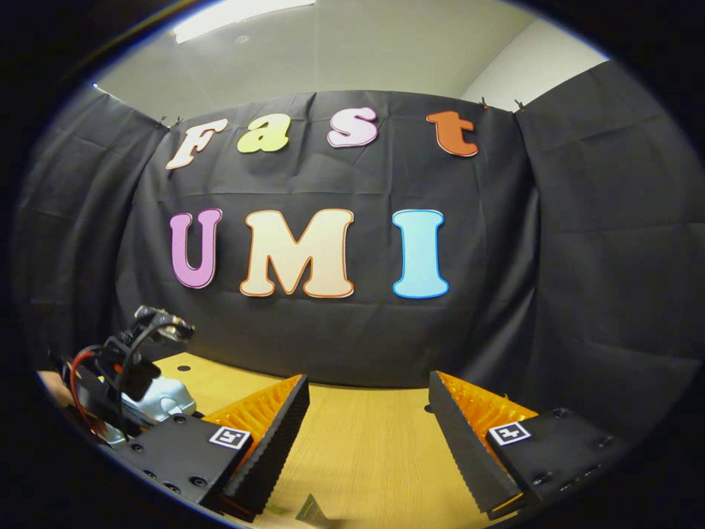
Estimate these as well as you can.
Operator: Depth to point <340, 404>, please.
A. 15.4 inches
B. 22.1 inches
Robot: B
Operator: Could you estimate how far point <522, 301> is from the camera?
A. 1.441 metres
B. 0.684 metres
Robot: B
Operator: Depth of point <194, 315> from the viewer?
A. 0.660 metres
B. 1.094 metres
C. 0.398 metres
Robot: A
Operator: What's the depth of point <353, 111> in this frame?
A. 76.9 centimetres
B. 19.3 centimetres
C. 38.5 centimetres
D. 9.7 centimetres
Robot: A
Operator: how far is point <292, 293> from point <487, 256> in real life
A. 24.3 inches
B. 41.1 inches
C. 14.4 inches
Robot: A
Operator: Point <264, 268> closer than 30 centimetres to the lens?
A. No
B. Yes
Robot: A
